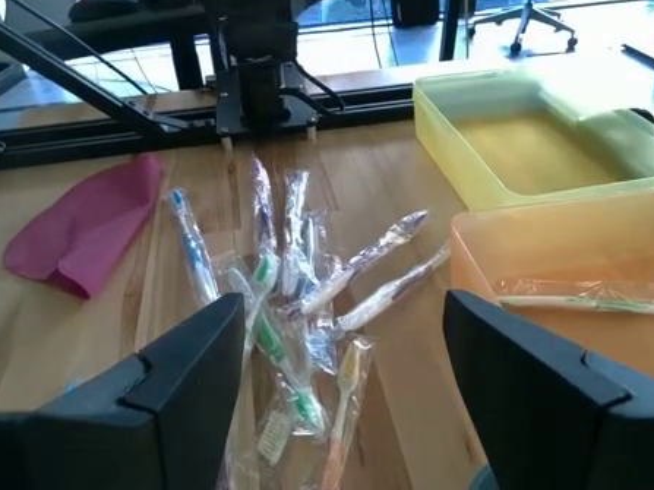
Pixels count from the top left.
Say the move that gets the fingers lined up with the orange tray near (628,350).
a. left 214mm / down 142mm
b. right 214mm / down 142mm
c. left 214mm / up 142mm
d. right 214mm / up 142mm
b

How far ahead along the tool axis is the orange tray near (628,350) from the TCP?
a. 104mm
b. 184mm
b

